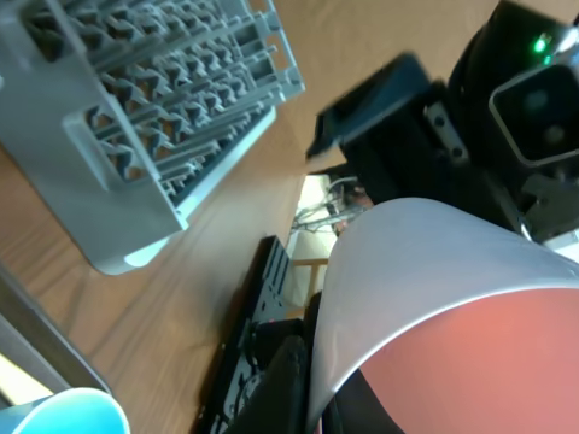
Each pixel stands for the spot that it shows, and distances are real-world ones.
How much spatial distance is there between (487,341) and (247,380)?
0.41 meters

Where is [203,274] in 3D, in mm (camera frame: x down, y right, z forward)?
(69, -103, 479)

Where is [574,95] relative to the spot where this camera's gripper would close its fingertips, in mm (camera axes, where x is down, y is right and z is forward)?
(-85, 117, 64)

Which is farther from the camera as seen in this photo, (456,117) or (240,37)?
(240,37)

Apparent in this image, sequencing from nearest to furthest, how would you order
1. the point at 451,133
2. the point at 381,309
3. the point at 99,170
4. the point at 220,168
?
the point at 381,309 < the point at 451,133 < the point at 99,170 < the point at 220,168

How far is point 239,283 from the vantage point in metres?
0.55

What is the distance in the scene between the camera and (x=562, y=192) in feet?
0.83

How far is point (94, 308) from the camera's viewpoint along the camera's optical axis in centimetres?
33.5

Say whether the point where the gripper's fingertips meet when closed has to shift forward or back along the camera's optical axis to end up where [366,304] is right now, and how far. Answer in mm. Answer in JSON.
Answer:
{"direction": "back", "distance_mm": 26}

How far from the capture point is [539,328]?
91 mm

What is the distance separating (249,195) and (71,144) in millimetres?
362

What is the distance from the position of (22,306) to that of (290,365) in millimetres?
278

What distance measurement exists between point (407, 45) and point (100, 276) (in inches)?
26.88

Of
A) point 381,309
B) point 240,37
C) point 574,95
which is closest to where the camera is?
point 381,309

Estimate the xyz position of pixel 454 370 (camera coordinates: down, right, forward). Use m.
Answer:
(0.043, 0.046, 0.107)

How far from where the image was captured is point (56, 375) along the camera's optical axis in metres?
0.29

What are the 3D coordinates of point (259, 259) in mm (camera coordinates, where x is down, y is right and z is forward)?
(67, -45, 614)

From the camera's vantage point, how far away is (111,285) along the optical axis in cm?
35.5

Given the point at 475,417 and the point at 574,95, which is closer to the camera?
the point at 475,417

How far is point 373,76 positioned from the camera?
0.18 metres

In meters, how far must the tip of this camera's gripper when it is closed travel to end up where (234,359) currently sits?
0.39

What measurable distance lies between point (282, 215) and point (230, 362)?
33.8cm

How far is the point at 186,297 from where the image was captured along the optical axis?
44.2cm

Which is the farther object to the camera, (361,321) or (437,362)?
(437,362)

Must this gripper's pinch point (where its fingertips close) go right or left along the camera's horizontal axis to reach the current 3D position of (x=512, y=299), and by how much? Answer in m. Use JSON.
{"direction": "right", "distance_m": 0.052}

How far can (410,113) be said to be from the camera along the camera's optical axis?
0.21 metres
